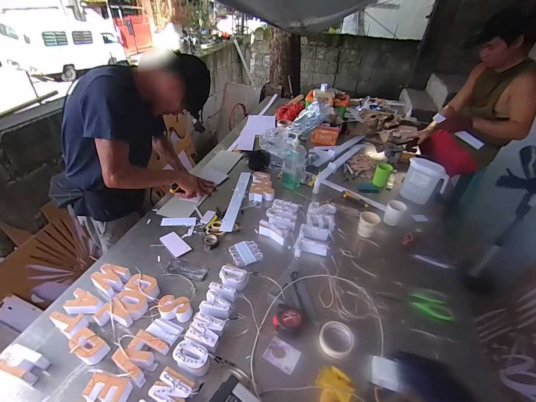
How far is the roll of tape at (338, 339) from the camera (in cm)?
72.4
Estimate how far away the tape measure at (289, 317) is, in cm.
76.4
